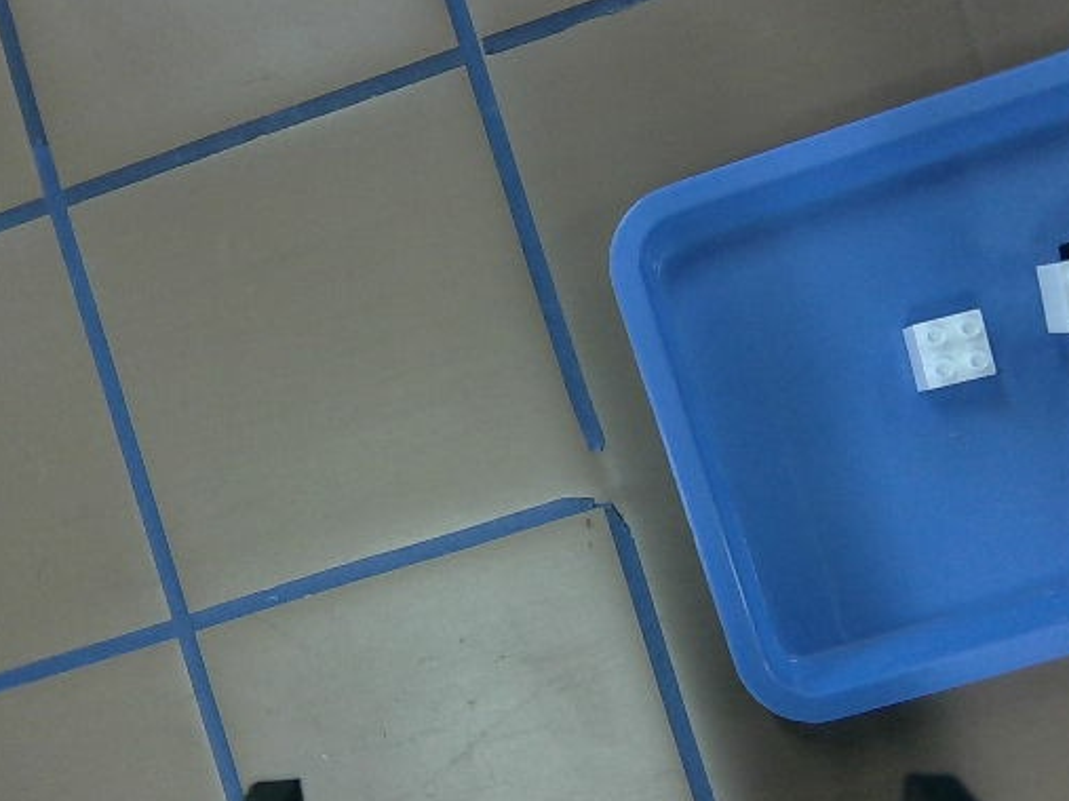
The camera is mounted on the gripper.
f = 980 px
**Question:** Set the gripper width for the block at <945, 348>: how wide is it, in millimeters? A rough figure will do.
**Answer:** 36mm

